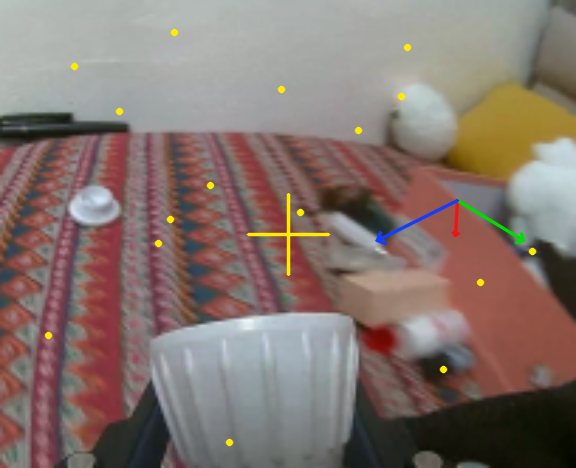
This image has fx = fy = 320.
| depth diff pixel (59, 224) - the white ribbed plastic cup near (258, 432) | 30.6 cm |
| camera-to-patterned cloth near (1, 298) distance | 27.5 cm |
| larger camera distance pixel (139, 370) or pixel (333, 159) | Pixel (333, 159) |
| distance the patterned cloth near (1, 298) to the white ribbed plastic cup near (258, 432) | 33.3 cm |
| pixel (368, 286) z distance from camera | 33.6 cm |
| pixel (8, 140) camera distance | 57.5 cm |
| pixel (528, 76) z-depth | 91.4 cm |
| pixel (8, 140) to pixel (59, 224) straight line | 39.0 cm |
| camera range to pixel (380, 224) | 45.3 cm |
